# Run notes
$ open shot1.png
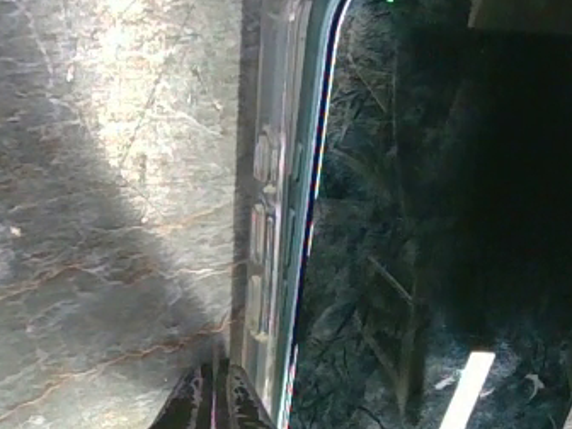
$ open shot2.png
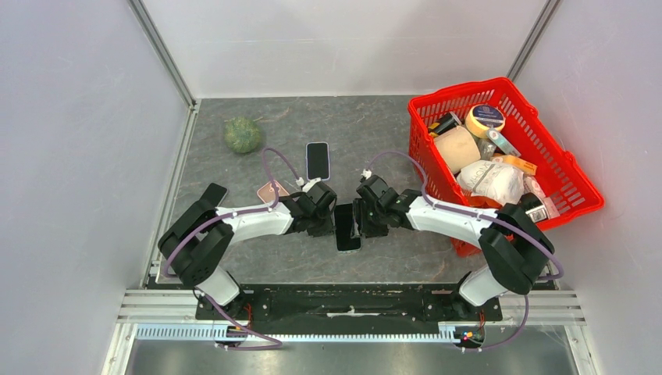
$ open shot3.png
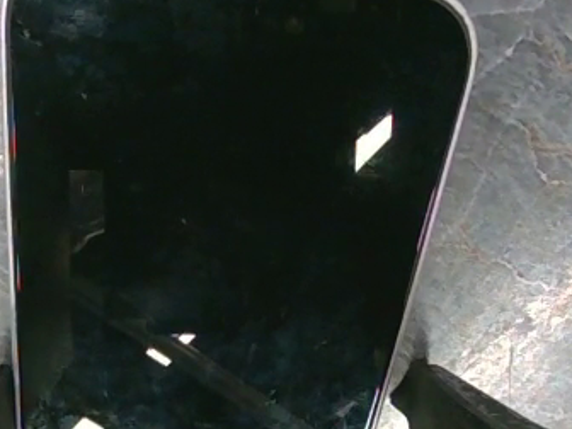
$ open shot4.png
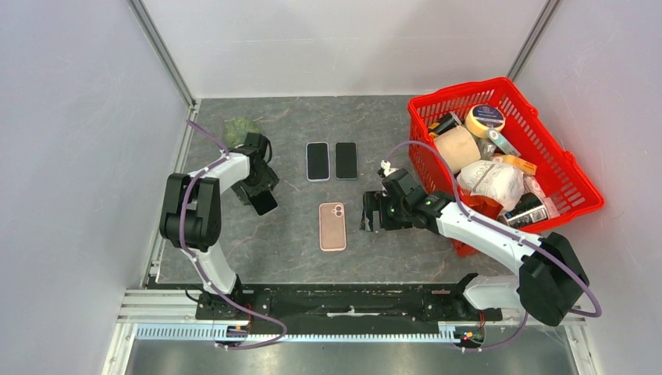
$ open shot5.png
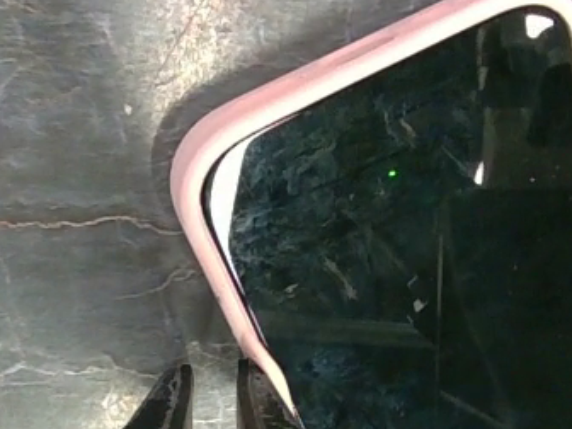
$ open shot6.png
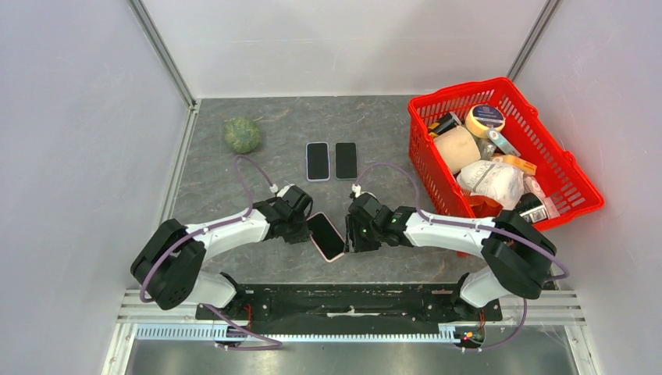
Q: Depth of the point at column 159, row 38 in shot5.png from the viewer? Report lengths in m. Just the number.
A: 0.117
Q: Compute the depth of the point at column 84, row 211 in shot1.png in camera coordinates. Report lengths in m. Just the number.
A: 0.124
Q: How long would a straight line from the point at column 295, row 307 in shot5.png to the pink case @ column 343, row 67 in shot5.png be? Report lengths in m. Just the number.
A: 0.044
